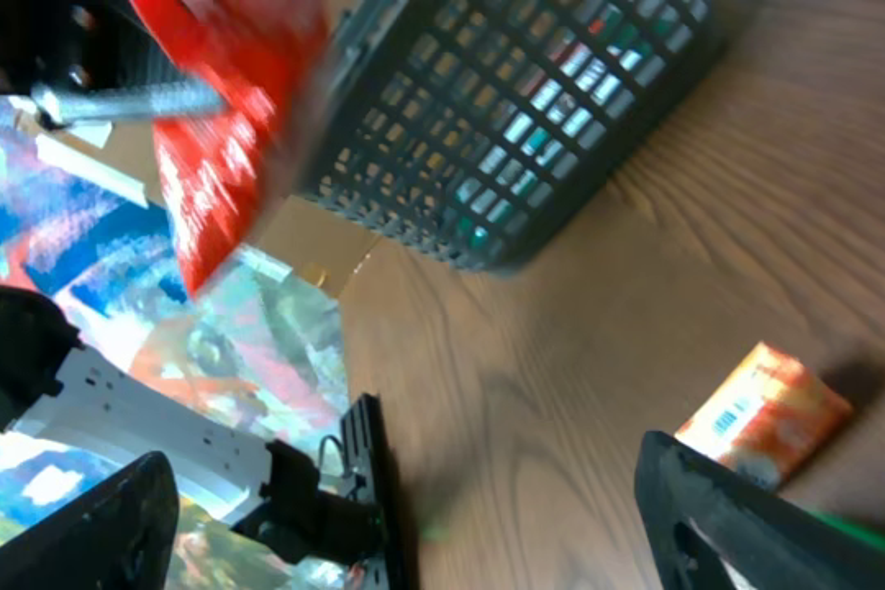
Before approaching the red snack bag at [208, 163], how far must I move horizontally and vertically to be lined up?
Go 6.6 cm to the left and 3.4 cm up.

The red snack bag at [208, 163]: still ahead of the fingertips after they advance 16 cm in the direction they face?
No

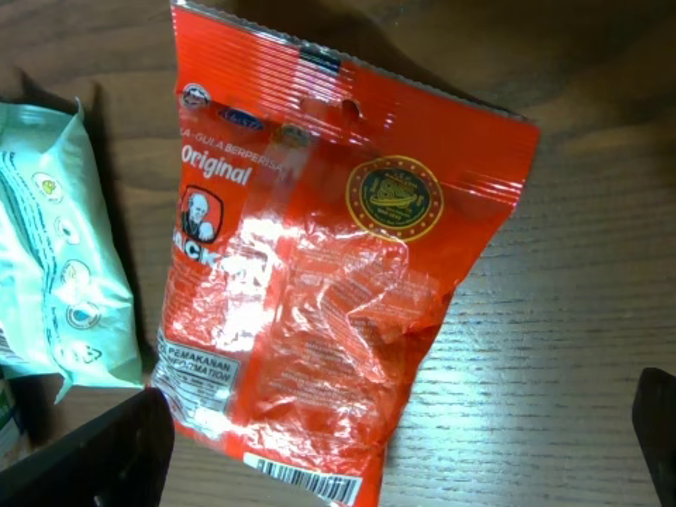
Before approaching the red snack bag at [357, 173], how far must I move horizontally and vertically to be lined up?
Go 1.1 cm to the left and 3.6 cm up.

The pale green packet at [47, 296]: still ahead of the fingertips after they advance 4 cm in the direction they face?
Yes

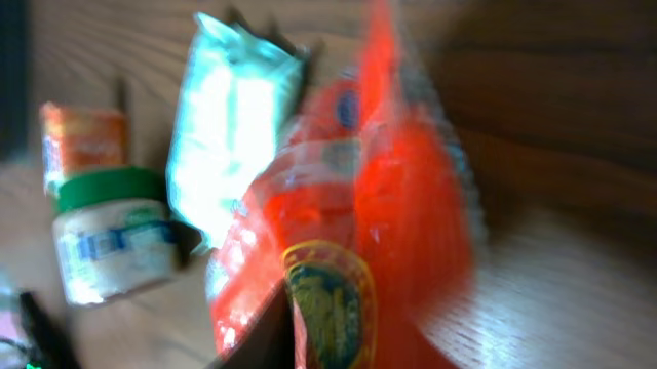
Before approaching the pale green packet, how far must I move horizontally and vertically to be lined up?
Go 4.1 cm to the left and 5.1 cm up.

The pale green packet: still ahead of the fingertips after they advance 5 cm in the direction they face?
Yes

